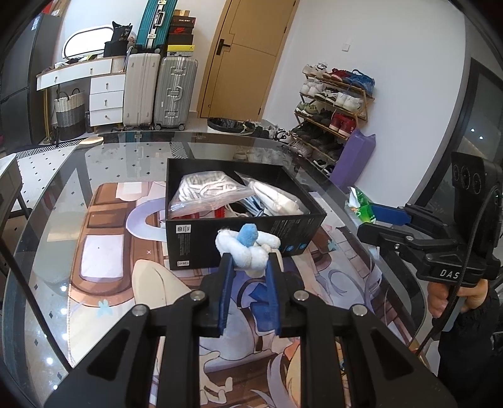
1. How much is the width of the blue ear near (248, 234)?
1.2 cm.
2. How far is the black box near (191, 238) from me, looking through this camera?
16.6 cm.
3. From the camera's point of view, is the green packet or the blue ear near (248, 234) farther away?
The green packet.
